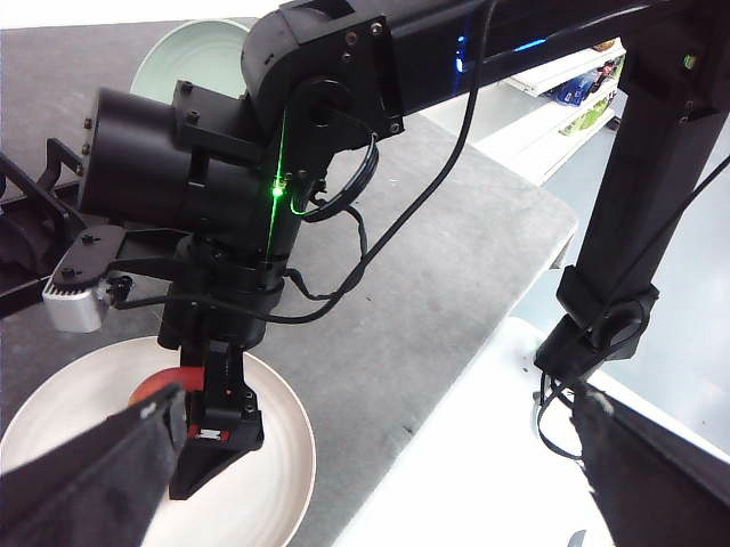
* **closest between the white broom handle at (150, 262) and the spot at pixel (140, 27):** not found
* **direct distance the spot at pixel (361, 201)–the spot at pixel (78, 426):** 448mm
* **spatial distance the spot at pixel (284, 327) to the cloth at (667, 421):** not in this picture
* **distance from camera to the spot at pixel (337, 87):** 234mm
